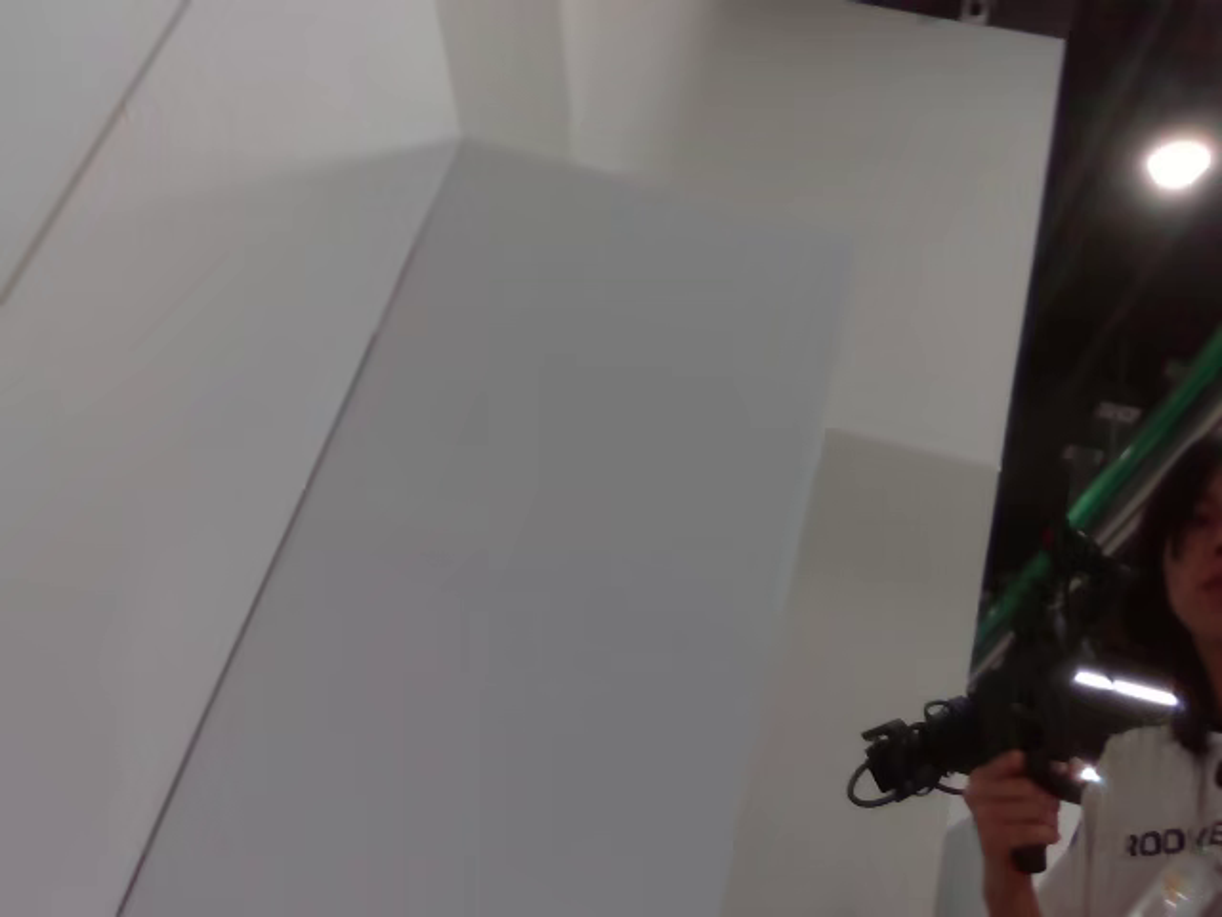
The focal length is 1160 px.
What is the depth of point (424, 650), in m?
0.852
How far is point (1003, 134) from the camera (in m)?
2.297
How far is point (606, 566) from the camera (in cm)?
88.6
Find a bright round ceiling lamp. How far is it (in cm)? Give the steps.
Pixel: (1177, 163)
Endpoints: (1169, 140), (1191, 185)
Apparent size = √((1191 - 1169)² + (185 - 140)²) = 50 px
Real size ≈ 14.7 cm
Depth = focal length · real size / apparent size = 1160 · 14.7 / 50 = 341.0 cm
